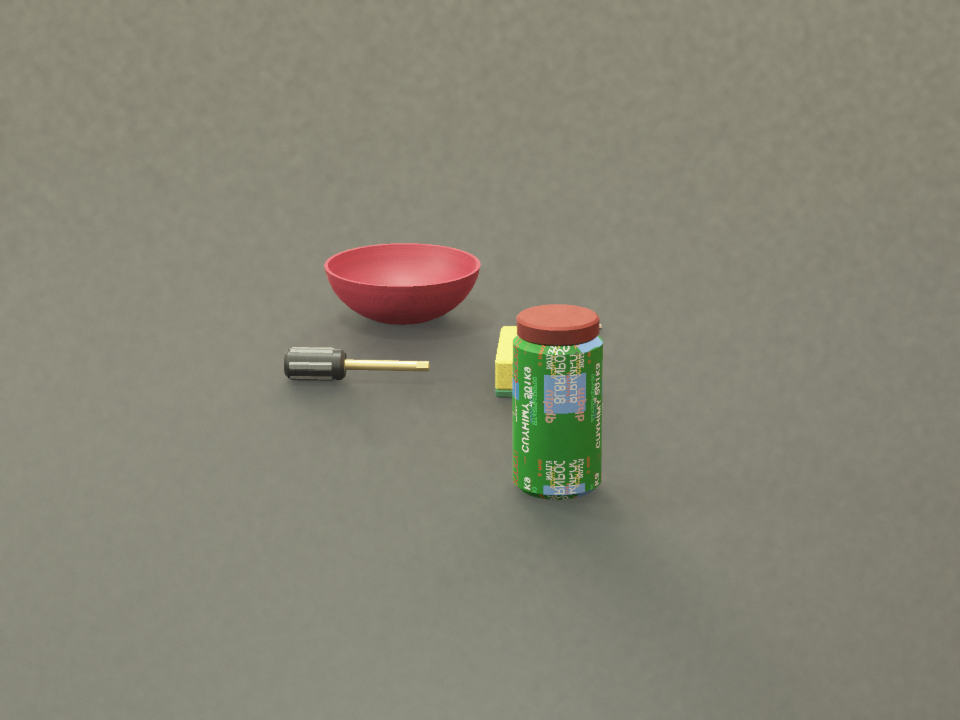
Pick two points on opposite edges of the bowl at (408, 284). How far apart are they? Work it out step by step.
True span ≈ 12.6 cm
Endpoints: (330, 284), (473, 284)
Span in pixels = 473 - 330 = 143 px
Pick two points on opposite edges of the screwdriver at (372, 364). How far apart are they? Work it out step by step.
True span ≈ 12.0 cm
Endpoints: (284, 364), (428, 364)
Span in pixels = 428 - 284 = 144 px
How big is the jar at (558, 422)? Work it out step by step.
True span ≈ 14.6 cm
Endpoints: (558, 304), (558, 499)
Span in pixels = 499 - 304 = 195 px
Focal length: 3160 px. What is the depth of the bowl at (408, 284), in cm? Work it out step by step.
Distance = focal length × true span / span in pixels = 3160 × 12.6 / 143 = 278.4 cm
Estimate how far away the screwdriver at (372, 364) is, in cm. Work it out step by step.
Distance = focal length × true span / span in pixels = 3160 × 12.0 / 144 = 263.3 cm
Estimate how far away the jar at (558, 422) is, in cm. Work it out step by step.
Distance = focal length × true span / span in pixels = 3160 × 14.6 / 195 = 236.6 cm
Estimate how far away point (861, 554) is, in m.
2.268
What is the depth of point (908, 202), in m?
3.196
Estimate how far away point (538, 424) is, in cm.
235.5
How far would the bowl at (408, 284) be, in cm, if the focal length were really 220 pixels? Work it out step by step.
Distance = focal length × true span / span in pixels = 220 × 12.6 / 143 = 19.4 cm
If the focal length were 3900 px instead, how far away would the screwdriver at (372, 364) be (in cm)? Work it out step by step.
Distance = focal length × true span / span in pixels = 3900 × 12.0 / 144 = 325.0 cm
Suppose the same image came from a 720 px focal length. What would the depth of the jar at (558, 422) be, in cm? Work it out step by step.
Distance = focal length × true span / span in pixels = 720 × 14.6 / 195 = 53.9 cm
